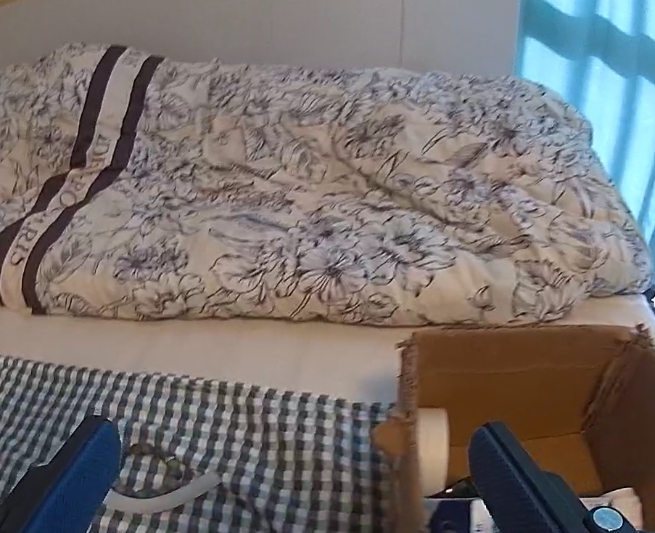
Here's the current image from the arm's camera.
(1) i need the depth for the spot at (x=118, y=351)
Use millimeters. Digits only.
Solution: 513
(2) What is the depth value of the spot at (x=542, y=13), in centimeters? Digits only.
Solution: 104.2
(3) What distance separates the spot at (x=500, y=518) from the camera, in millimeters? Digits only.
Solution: 89
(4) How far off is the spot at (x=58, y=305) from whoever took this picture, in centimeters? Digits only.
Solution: 56.3
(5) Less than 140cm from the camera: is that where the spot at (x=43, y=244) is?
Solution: yes
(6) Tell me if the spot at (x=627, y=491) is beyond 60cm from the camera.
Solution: no
